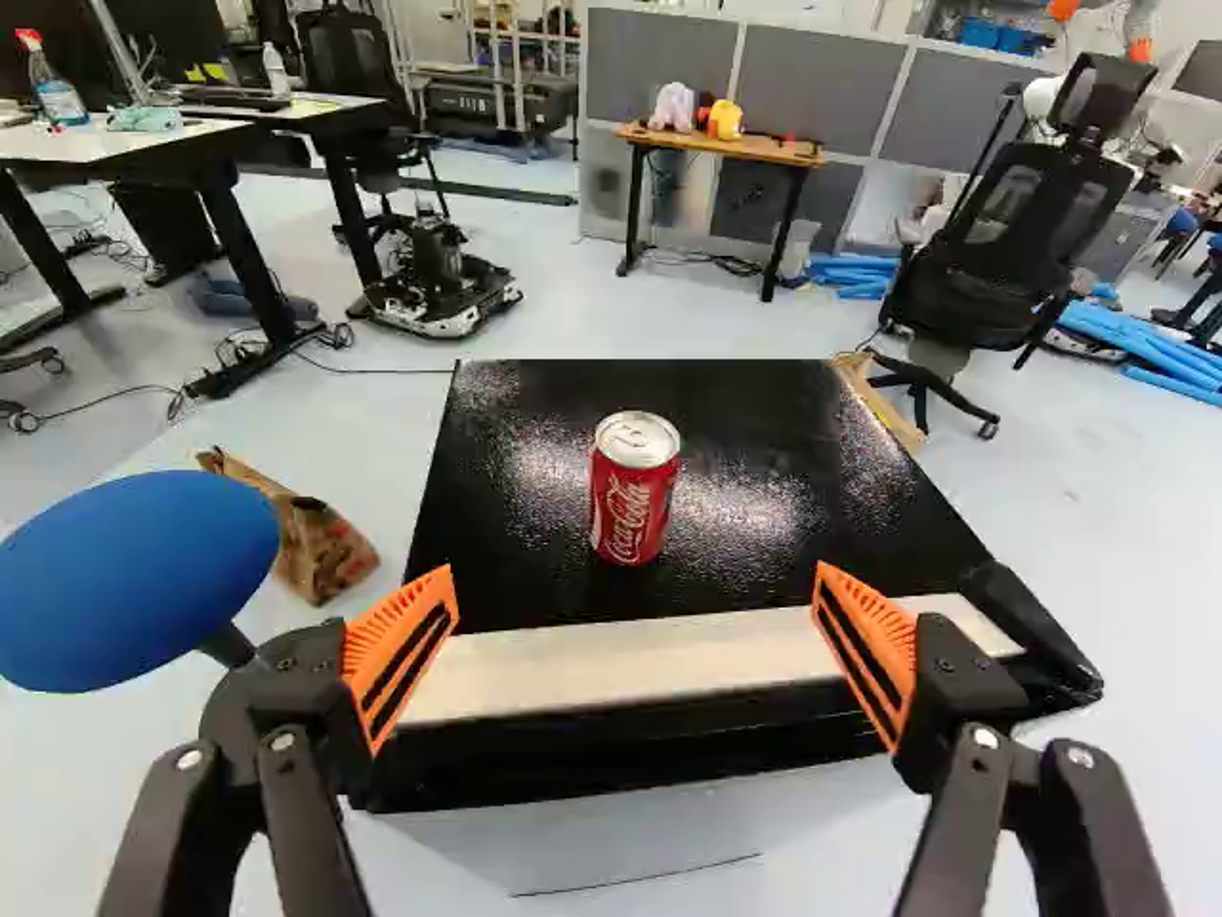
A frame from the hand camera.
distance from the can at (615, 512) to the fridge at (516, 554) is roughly 93 mm
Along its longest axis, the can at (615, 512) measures 111 mm.
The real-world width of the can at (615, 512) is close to 56 mm.
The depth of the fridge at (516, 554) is 343 mm.
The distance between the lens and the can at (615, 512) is 300 mm.
